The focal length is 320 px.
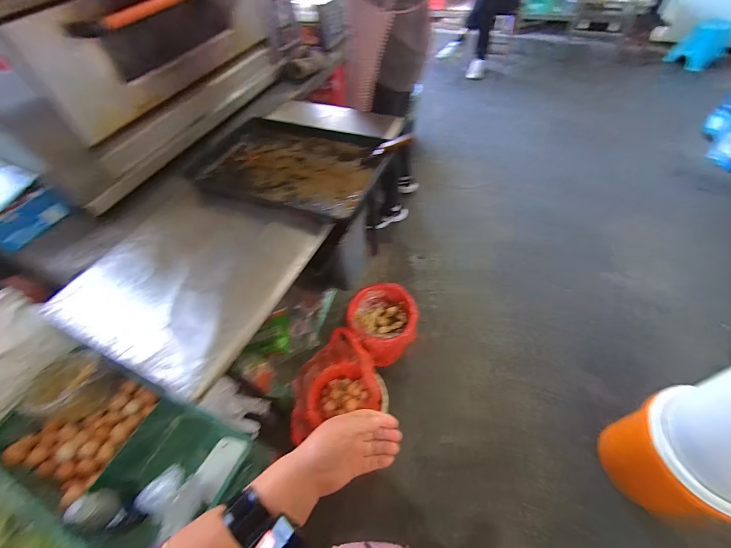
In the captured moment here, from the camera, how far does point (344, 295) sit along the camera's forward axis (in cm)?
162.7

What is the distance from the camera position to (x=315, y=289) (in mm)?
1578

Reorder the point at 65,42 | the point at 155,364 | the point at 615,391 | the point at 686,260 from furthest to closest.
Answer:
the point at 686,260
the point at 615,391
the point at 65,42
the point at 155,364

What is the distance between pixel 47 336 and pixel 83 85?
71.6cm

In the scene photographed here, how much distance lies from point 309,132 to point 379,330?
2.682 ft

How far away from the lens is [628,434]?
43.59 inches

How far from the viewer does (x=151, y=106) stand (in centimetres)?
109.9

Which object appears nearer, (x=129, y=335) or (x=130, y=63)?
(x=129, y=335)

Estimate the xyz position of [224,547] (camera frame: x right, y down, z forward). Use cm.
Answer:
(-13.1, 25.5, 29.7)

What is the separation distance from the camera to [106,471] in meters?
0.786

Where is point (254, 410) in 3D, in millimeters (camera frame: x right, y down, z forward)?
(-312, 384, 895)

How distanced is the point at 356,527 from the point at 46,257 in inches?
49.83

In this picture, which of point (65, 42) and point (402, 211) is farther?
point (402, 211)

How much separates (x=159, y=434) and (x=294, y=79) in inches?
65.86

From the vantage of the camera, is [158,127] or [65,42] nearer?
[65,42]

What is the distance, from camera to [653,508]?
104.6cm

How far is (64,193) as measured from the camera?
0.971 metres

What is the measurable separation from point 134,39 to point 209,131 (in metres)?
0.368

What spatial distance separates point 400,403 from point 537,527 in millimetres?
582

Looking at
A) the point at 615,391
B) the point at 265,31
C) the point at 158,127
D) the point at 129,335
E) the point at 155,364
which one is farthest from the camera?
the point at 265,31

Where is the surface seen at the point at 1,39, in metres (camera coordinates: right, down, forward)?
(-0.847, -0.545, 0.741)

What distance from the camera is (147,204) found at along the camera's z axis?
105.0 centimetres

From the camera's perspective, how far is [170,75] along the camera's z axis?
112.0 cm
